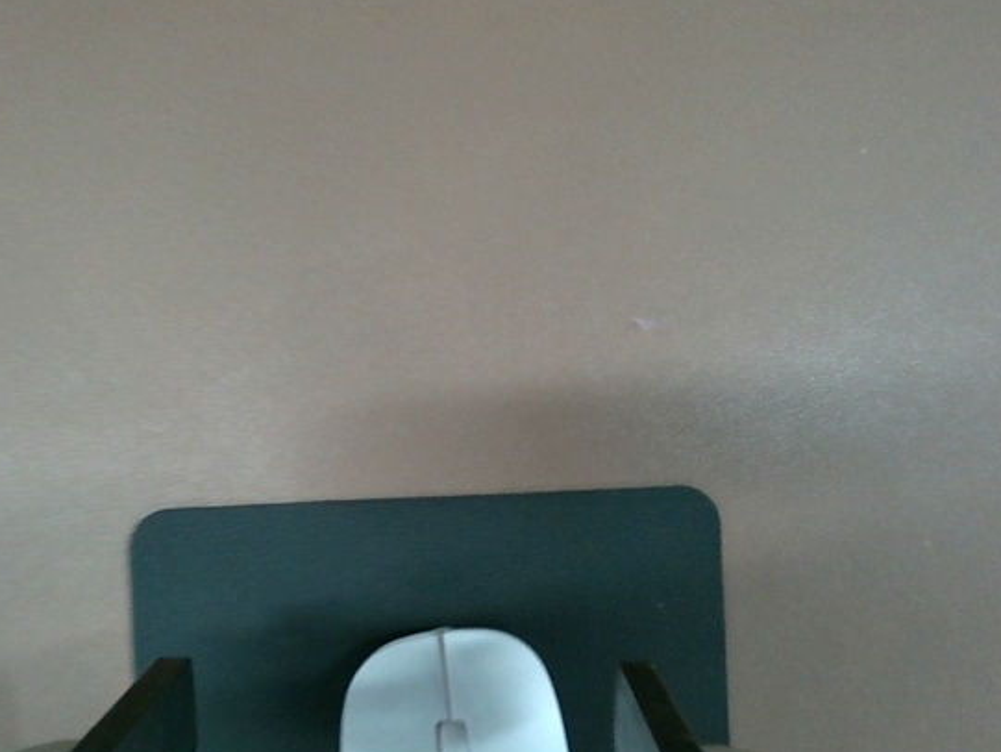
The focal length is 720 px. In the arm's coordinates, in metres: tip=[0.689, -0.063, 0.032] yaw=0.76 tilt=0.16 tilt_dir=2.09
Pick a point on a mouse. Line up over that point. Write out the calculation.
Mouse: pixel (454, 749)
Spot straight below the gripper: (406, 680)
Offset right in the image ~ 0.012 m
Offset up in the image ~ -0.017 m
Image right, in the arm's axes = (cos(yaw), sin(yaw)) = (cos(0.76), sin(0.76)) = (0.725, 0.689)
Image up, in the arm's axes = (-sin(yaw), cos(yaw)) = (-0.689, 0.725)
Move = offset right * image right + offset up * image up = 0.012 * (0.725, 0.689) + (-0.017) * (-0.689, 0.725) = (0.020, -0.004) m
New position = tip + move = (0.689, -0.063) + (0.020, -0.004) = (0.709, -0.067) m
Distance to move = sqrt(0.020**2 + (-0.004)**2) = 0.02040 m
Lined up before moving (within 0.02 m)? 0.02040 >= 0.02, so no
